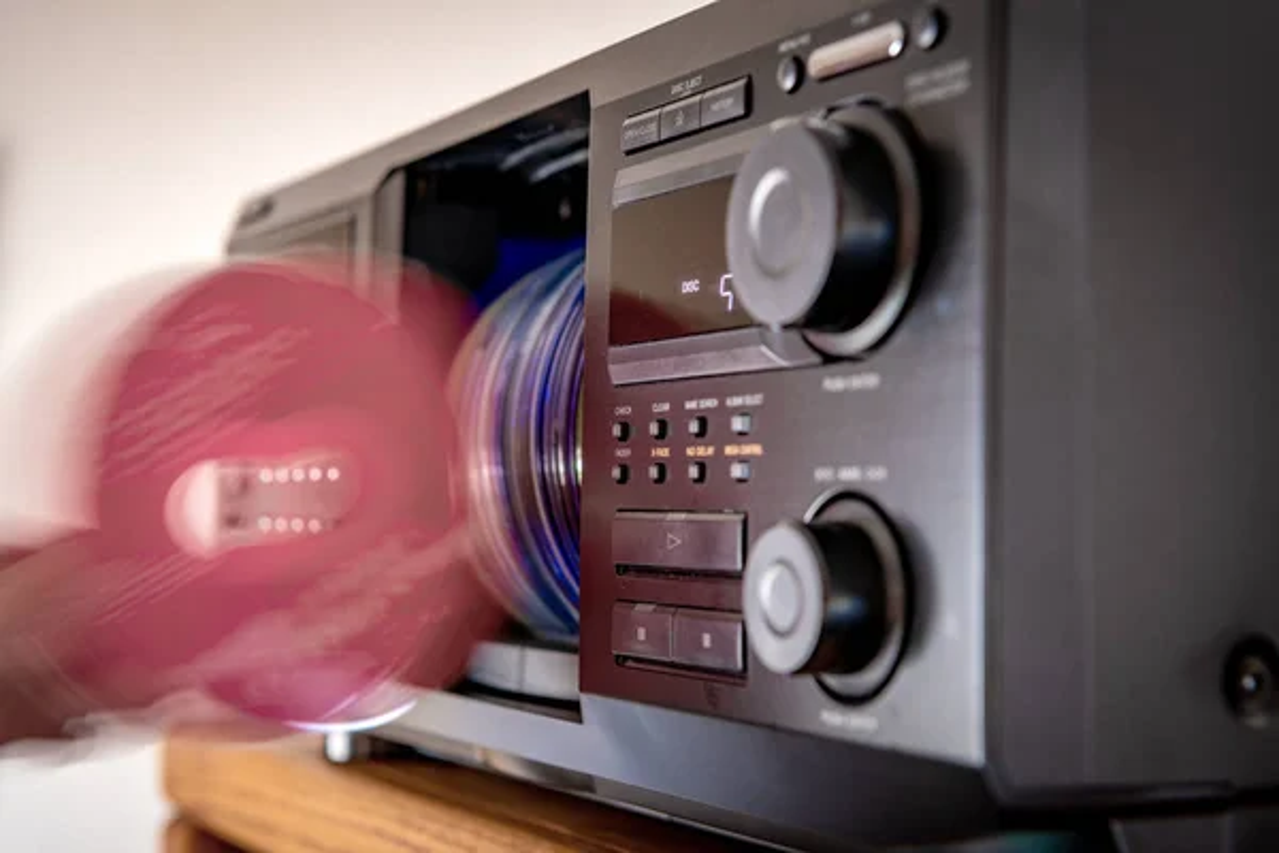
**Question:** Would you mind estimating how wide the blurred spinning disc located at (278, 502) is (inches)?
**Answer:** 4.3 inches

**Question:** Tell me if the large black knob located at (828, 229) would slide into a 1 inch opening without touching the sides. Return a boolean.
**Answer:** false

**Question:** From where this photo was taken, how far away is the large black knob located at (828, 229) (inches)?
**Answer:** 16.2 inches

